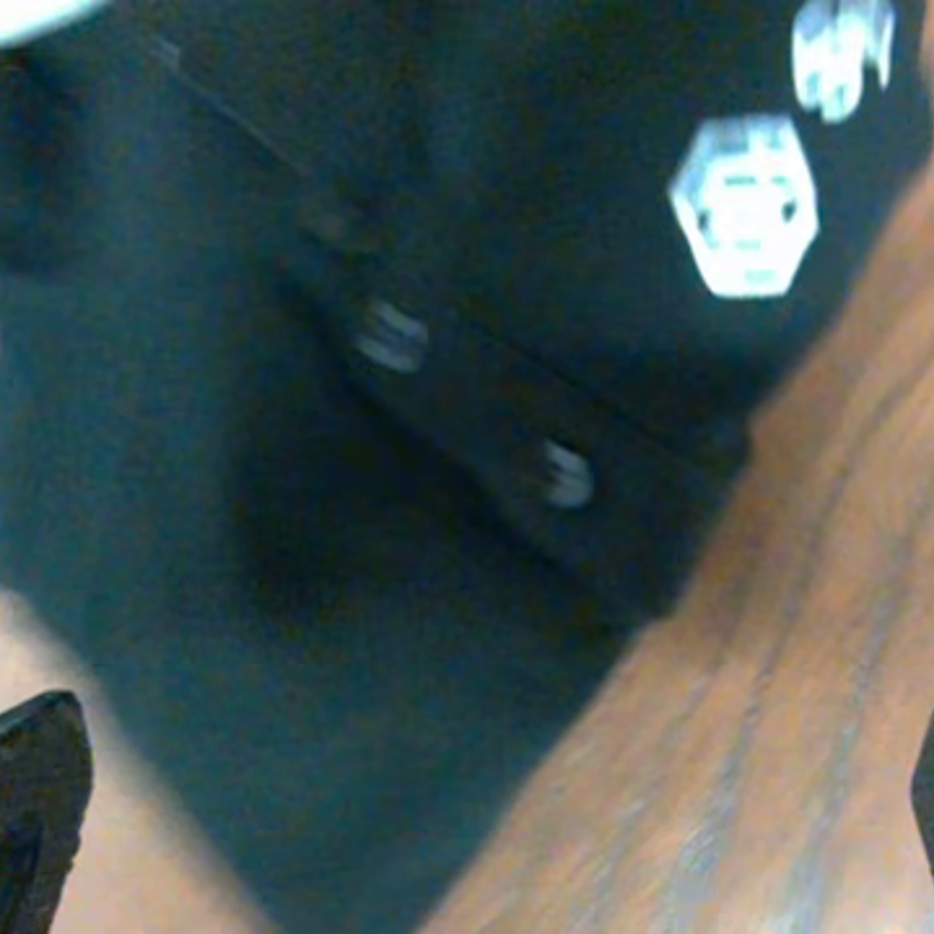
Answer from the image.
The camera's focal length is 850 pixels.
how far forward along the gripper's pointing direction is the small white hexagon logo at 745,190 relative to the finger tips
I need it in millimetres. It's 79 millimetres.
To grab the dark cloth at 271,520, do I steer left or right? The dark cloth at 271,520? left.
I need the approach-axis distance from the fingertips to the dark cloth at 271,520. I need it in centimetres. 9.4 centimetres ahead.
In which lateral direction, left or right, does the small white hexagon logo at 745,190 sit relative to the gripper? Easy: right.
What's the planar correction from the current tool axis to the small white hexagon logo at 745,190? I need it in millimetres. It's 41 millimetres right and 54 millimetres up.
